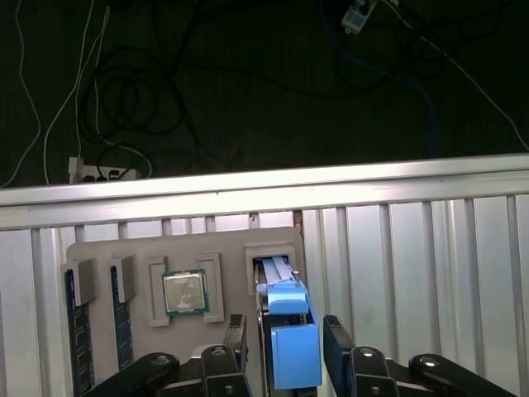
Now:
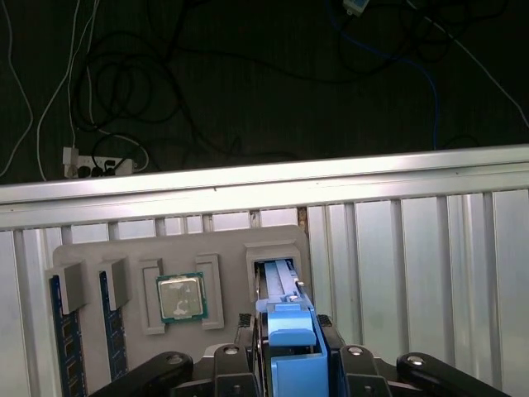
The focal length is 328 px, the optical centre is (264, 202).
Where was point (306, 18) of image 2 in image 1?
[306, 36]
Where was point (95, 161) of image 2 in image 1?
[100, 171]
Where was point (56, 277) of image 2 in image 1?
[70, 271]
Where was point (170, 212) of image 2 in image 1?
[176, 213]
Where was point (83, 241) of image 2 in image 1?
[95, 239]
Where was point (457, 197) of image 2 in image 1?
[441, 202]
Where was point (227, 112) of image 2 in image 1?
[229, 125]
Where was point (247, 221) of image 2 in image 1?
[247, 222]
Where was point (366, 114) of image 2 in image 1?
[364, 128]
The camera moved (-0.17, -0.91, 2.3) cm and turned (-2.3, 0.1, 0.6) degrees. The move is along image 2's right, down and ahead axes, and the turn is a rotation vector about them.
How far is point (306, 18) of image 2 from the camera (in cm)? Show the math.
In image 1: (306, 36)
Lens distortion: small
Corrected for the turn = (306, 36) rotated by (2.3, -0.1, -0.6) degrees = (304, 19)
Parallax in x = 304 - 306 = -2 px, too small to triangulate
Estimated depth ≈ 107.8 cm
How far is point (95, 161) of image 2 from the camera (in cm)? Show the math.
In image 1: (100, 171)
Lens distortion: small
Corrected for the turn = (100, 171) rotated by (2.3, -0.1, -0.6) degrees = (98, 159)
Parallax in x = 98 - 95 = 3 px, too small to triangulate
Estimated depth ≈ 108.0 cm
